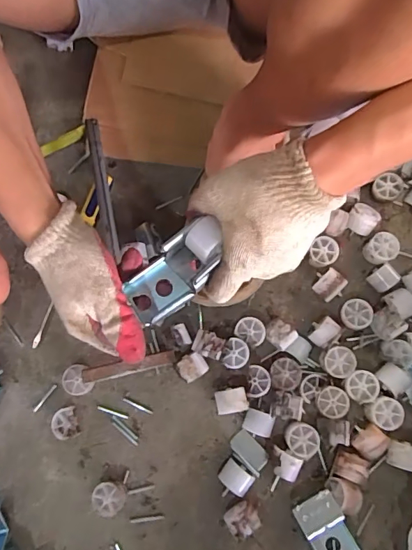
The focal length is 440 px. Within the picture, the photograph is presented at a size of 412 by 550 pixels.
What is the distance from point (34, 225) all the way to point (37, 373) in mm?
245

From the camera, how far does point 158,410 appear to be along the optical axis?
0.52 m

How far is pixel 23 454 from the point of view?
0.51 meters

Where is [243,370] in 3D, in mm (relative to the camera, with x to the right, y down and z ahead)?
(42, 111, 522)

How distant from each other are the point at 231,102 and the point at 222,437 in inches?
14.73

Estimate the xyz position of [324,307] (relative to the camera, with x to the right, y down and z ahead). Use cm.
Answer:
(14.3, 3.9, 55.6)

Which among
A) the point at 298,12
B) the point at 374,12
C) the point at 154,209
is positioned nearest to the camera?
the point at 374,12

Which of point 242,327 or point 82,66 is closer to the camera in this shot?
point 242,327

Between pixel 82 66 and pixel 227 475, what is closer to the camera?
pixel 227 475

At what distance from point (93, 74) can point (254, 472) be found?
1.756ft

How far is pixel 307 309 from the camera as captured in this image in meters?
0.56

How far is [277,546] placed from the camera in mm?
498

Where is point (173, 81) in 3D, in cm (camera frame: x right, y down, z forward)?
(-4.4, -25.8, 58.4)

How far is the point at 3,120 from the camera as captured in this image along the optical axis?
0.34m

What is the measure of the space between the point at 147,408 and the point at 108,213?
0.23 m

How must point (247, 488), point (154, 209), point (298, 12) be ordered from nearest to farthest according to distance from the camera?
point (298, 12), point (247, 488), point (154, 209)

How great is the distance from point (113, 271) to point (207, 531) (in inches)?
13.01

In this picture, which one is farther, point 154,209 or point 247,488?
point 154,209

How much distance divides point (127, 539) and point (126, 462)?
80mm

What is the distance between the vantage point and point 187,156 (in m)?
0.59

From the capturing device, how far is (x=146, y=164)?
1.930 ft

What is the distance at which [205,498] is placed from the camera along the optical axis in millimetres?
505

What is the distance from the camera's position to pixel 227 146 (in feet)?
1.53
